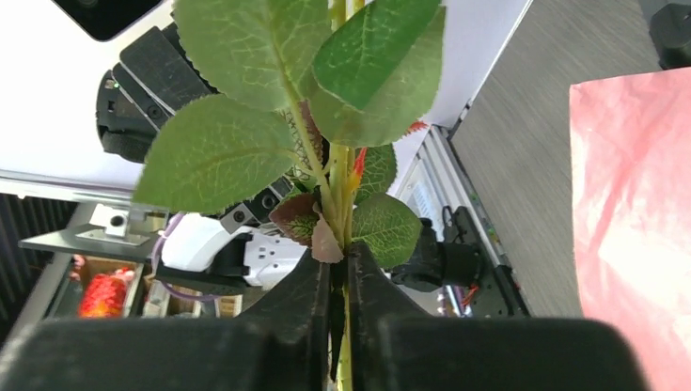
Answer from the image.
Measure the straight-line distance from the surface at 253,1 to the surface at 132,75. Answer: roughly 11.5 centimeters
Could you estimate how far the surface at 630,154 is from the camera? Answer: roughly 28.4 centimeters
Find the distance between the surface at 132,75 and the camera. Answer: roughly 17.8 centimeters
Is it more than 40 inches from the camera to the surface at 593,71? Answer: no
